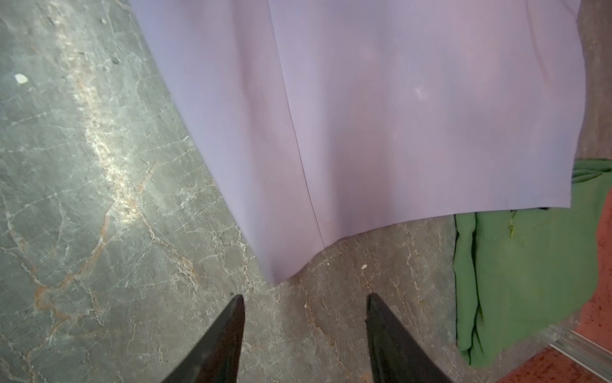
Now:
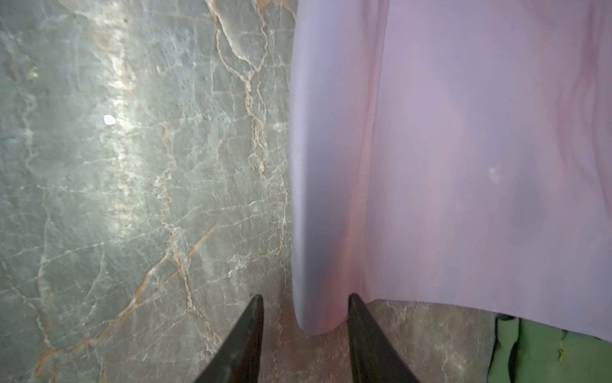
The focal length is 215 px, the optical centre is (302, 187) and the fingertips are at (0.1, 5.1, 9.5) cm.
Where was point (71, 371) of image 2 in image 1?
[67, 302]
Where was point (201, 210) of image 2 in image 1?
[138, 152]
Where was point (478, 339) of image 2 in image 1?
[439, 234]
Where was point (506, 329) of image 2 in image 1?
[461, 220]
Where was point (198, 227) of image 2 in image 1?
[139, 167]
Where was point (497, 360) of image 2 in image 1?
[457, 248]
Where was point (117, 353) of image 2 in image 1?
[101, 283]
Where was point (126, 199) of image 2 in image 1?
[63, 152]
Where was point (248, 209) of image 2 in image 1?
[183, 145]
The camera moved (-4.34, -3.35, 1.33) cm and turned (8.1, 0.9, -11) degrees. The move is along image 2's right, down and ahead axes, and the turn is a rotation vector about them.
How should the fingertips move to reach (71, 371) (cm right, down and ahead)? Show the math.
Match in image 1: (67, 302)
Lens distortion: small
With the camera's turn undone = (67, 302) rotated by (-8.1, -0.9, 11) degrees = (18, 293)
Parallax in y = 293 - 371 = -78 px
Pixels from centre = 293 - 187 = 106 px
Depth = (focal length * move down - pixels from centre * move ahead) / parallax = (215 * (-3.35) - 106 * 1.33) / (-78) = (-720.25 - 140.98) / (-78) = -861.23 / (-78) = 11.0 cm
Right of the camera: about -11.8 cm
Down from the camera: about 8.8 cm
From the fingertips = (right, down, depth) - fingertips = (-11.8, 8.8, 11.0) - (0.1, 5.1, 9.5) = (-11.9, 3.7, 1.5) cm
Between the fingers? no
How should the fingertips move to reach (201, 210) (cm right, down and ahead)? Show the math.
Match in image 1: (138, 152)
Lens distortion: small
With the camera's turn undone = (138, 152) rotated by (-8.1, -0.9, 11) degrees = (143, 152)
Parallax in x = 143 - 201 = -58 px
Pixels from centre = 143 - 302 = -159 px
Depth = (focal length * move right - pixels from centre * move ahead) / parallax = (215 * (-4.34) - (-159) * 1.33) / (-58) = (-933.1 - (-211.47)) / (-58) = -721.63 / (-58) = 12.4 cm
Right of the camera = (x - centre x) * depth / focal length = (201 - 302) * 12.4 / 215 = -5.8 cm
Down from the camera = (y - centre y) * depth / focal length = (210 - 187) * 12.4 / 215 = 1.3 cm
From the fingertips = (right, down, depth) - fingertips = (-5.8, 1.3, 12.4) - (0.1, 5.1, 9.5) = (-5.9, -3.8, 2.9) cm
Between the fingers? no
